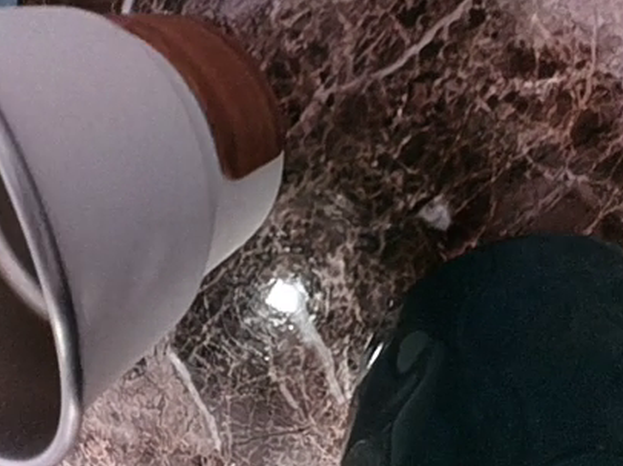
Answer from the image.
**Which sits in front relative to the camera, pixel (148,108) or pixel (229,181)? Answer in a sentence.**
Comparing how far pixel (148,108) and pixel (229,181) are from the camera, the nearer is pixel (148,108).

**Assess if pixel (252,181) is at a larger distance from the camera than pixel (258,413). (yes/no)**
No

**Give me the range from the camera to pixel (609,78). (in m) No need to be exact. Answer in a sentence.**
The depth at pixel (609,78) is 0.10 meters.

**Not the pixel distance, the real one: how far is pixel (148,108) from pixel (609,78)? (in m) No need to be exact. Answer in a sentence.**
Measured in 3D, the distance from pixel (148,108) to pixel (609,78) is 0.09 meters.

**Depth of pixel (576,241) from the viewer? (in m) No need to be exact. Answer in a sentence.**
Pixel (576,241) sits 0.11 meters from the camera.

**For this image, determine the depth of pixel (352,101). (in m) No need to be exact. Answer in a sentence.**
The depth of pixel (352,101) is 0.12 meters.

**In the actual world, pixel (258,413) is how far from pixel (352,101)? (in m) No need to be exact. Answer in a sentence.**
The Euclidean distance from pixel (258,413) to pixel (352,101) measures 0.10 meters.

